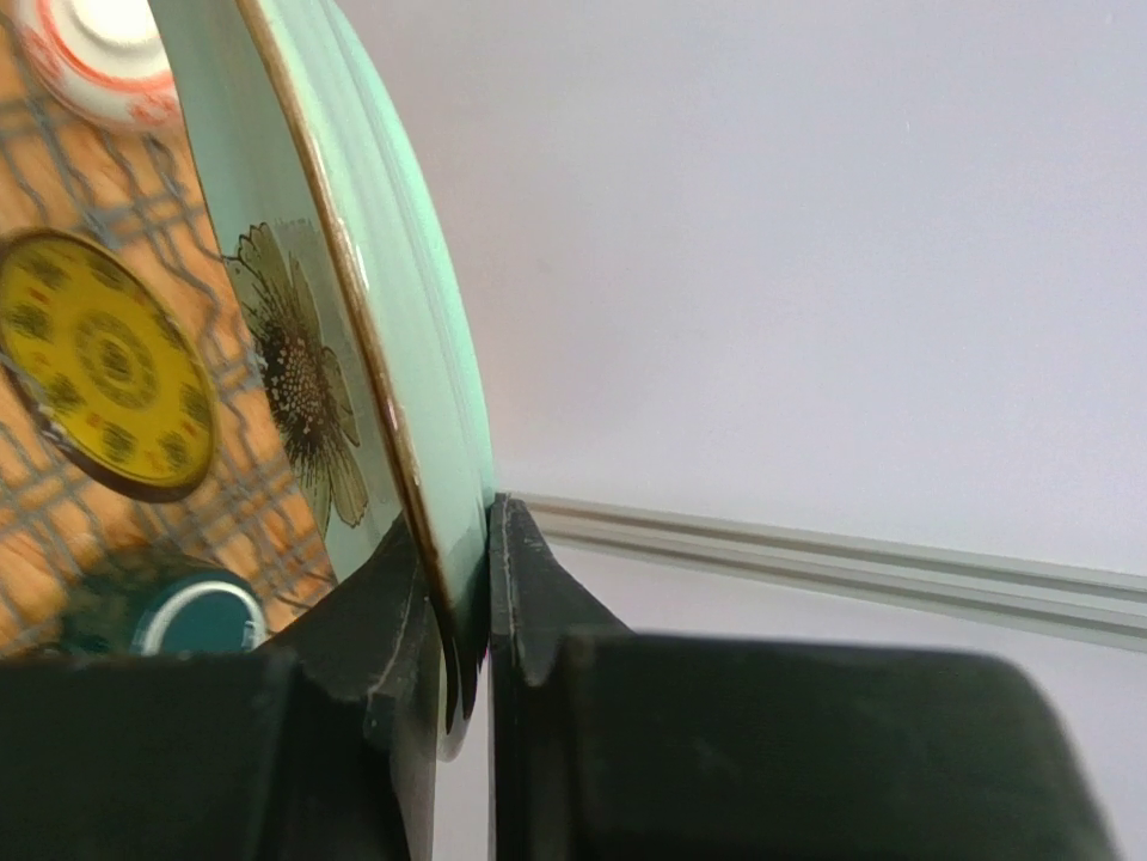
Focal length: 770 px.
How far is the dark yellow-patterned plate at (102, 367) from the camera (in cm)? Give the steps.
Actual size ≈ 14.6 cm
Opposite edges: (0, 249), (205, 476)
Size in the image = √((205 − 0)² + (476 − 249)²) = 306 px
Depth = focal length × actual size / size in the image = 770 × 14.6 / 306 = 36.7 cm
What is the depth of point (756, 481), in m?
0.549
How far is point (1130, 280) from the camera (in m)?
0.351
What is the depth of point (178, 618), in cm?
39.6
